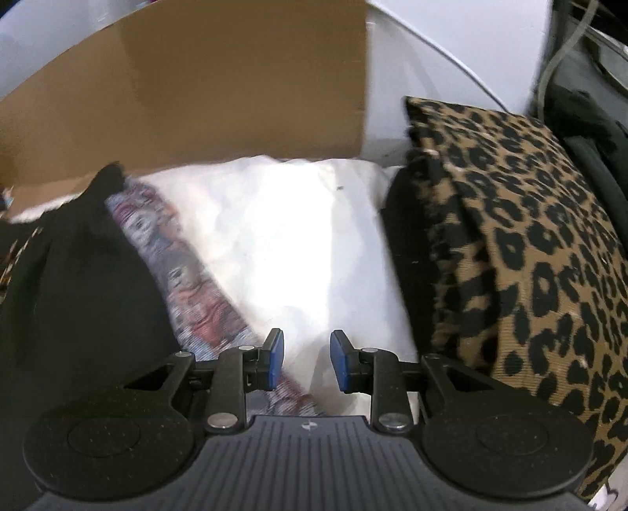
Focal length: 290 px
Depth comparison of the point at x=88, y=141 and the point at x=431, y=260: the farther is the point at x=88, y=141.
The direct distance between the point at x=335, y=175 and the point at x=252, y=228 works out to 9.8 centimetres.
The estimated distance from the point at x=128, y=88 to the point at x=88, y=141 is 14.1 centimetres.
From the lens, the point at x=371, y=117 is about 27.7 centimetres away.
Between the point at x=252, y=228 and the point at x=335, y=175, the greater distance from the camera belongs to the point at x=335, y=175.
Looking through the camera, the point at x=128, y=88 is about 24.6 centimetres away.
